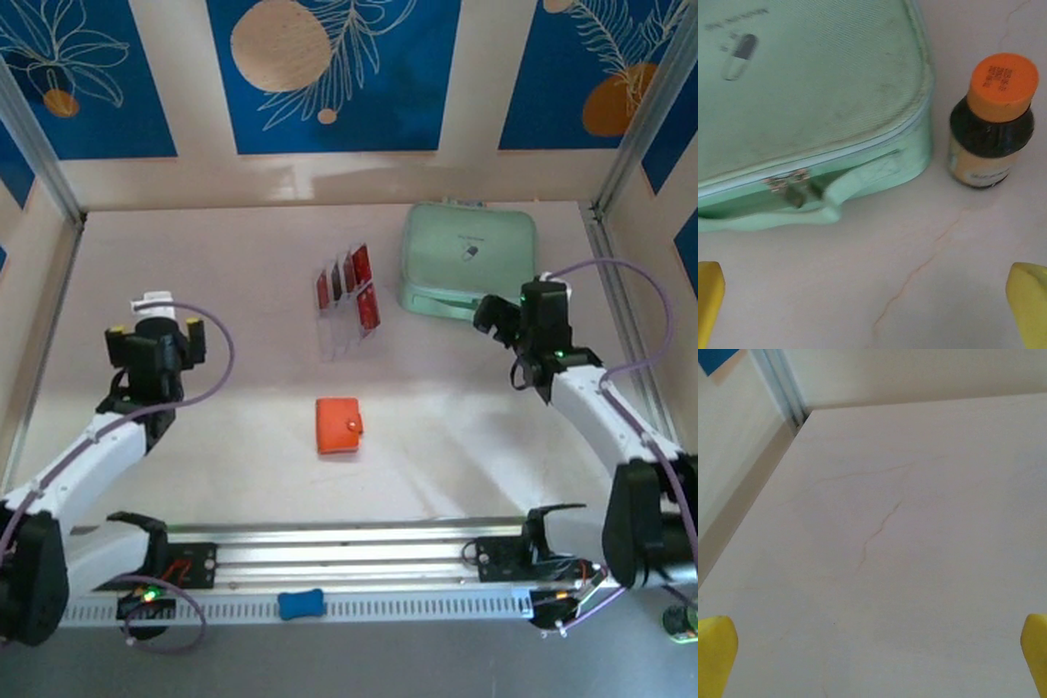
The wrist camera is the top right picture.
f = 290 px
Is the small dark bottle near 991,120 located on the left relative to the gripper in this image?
no
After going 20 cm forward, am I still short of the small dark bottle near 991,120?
no
